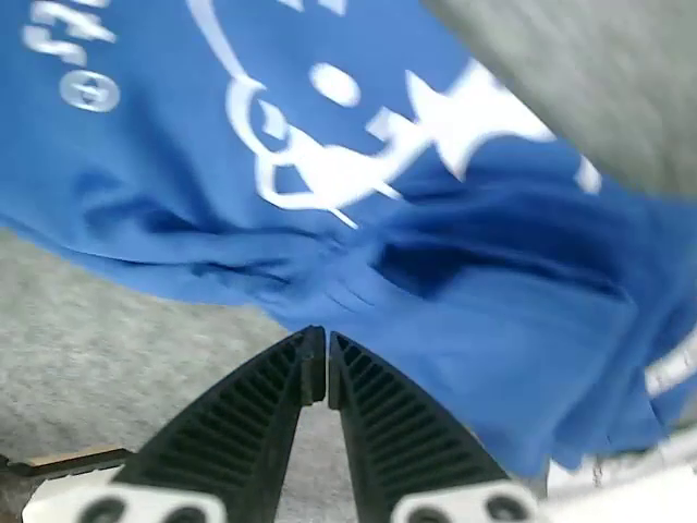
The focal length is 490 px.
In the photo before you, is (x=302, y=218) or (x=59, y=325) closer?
(x=302, y=218)

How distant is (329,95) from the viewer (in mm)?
154

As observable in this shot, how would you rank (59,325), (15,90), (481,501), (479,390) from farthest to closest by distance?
(59,325)
(479,390)
(15,90)
(481,501)

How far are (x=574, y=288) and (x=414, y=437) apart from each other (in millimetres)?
99

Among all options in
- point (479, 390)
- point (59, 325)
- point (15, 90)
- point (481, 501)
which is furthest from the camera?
point (59, 325)

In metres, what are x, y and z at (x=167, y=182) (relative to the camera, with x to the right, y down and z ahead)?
(-0.065, -0.027, 0.166)

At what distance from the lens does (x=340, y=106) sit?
0.15m

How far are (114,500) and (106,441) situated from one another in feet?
0.65

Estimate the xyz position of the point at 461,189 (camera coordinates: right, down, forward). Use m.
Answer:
(0.034, -0.024, 0.164)

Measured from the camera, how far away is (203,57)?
0.494 feet

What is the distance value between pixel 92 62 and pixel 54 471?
20.9 centimetres

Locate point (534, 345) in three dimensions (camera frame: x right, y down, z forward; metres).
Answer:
(0.062, 0.029, 0.173)

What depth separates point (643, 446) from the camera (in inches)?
8.23

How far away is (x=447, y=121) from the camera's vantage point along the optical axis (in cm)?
15.5

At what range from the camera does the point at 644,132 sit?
0.17 meters

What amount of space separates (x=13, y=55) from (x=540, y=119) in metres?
0.17

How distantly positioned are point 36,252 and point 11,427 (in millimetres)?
105

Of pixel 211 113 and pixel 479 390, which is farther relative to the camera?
pixel 479 390

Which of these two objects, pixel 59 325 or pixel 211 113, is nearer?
pixel 211 113

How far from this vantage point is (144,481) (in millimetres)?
80

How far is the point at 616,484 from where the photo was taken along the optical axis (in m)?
0.21

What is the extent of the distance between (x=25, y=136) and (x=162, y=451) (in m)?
0.13

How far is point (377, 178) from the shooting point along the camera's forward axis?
16.5 cm
